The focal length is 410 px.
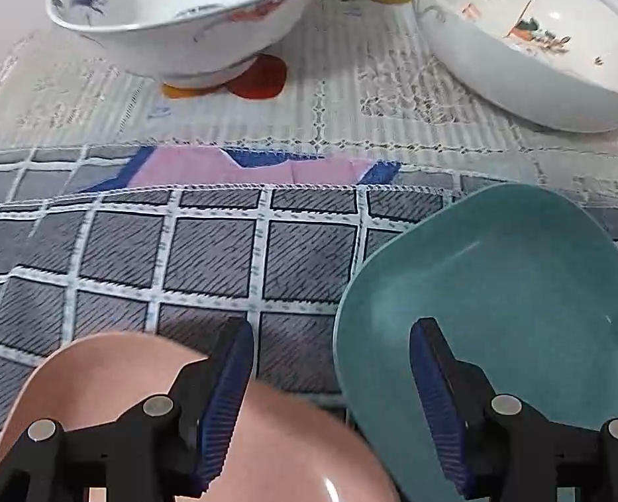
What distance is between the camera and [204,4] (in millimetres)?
259

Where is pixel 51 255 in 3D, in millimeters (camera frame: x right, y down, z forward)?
(-123, 4, 166)

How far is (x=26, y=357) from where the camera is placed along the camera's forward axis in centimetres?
14.6

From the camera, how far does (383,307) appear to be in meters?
0.161

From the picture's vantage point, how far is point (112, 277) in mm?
164

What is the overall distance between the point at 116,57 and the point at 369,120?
0.146 m

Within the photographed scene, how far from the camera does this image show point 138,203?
0.588 ft

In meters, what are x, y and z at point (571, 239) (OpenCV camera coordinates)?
(0.123, -0.004, 0.164)

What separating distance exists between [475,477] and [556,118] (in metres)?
0.205

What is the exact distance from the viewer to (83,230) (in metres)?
0.172

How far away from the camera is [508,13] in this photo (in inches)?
10.32

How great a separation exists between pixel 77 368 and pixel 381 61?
251 millimetres

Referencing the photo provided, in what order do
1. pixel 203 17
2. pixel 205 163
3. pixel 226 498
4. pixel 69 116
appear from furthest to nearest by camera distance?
pixel 69 116
pixel 205 163
pixel 203 17
pixel 226 498

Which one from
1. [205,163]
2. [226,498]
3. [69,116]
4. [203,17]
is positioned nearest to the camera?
[226,498]

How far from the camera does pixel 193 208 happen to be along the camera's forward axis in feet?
0.584

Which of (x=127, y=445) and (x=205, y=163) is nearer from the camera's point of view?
(x=127, y=445)

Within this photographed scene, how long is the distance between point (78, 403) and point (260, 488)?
0.076 m

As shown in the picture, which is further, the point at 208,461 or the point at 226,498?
the point at 226,498

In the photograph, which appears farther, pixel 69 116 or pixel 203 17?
pixel 69 116

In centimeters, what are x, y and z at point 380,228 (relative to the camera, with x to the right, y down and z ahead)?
(3.1, -0.9, 17.5)

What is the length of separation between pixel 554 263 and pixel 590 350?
4.7 cm

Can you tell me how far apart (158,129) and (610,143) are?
299 millimetres

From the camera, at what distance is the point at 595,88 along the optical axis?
15.4 cm
